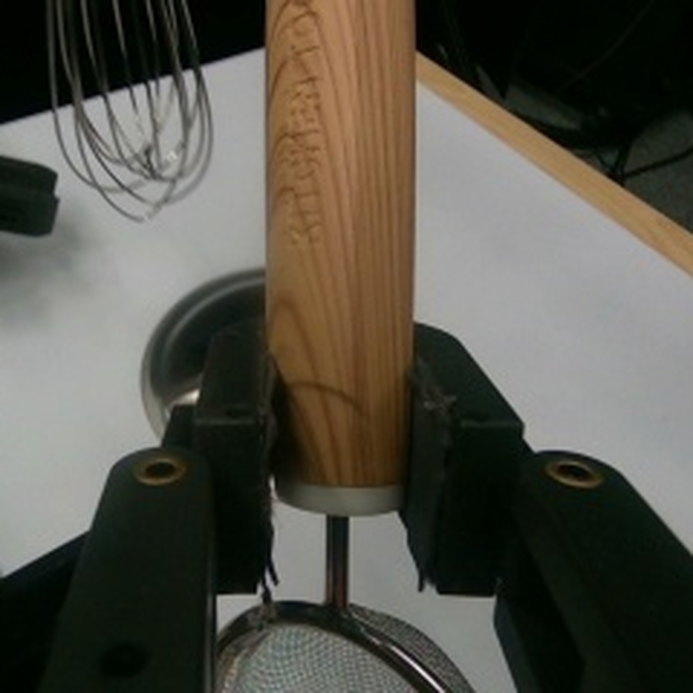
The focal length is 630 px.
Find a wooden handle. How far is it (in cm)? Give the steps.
Pixel: (339, 41)
Opposite edges: (269, 258), (411, 258)
Apparent size = 411 - 269 = 142 px
Real size: about 2.0 cm
Distance = focal length * real size / apparent size = 630 * 2.0 / 142 = 8.9 cm
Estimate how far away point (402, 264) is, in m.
0.091
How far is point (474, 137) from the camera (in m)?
0.465
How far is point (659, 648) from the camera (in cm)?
4.9
